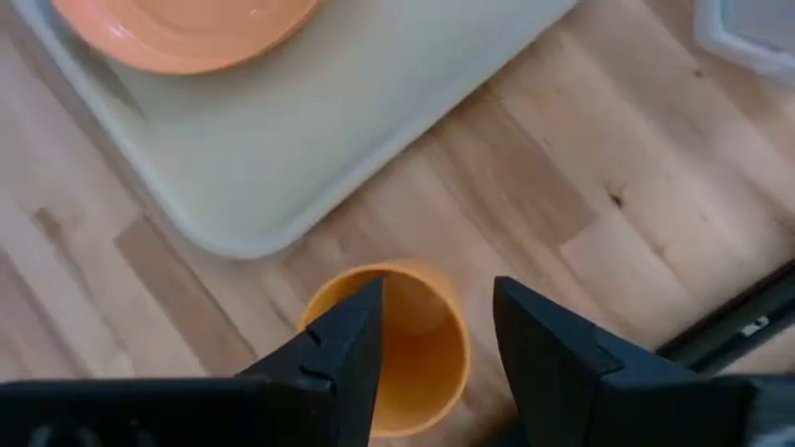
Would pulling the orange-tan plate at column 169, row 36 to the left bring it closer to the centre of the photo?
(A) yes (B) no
B
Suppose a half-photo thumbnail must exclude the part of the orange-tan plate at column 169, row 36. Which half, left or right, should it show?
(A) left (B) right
B
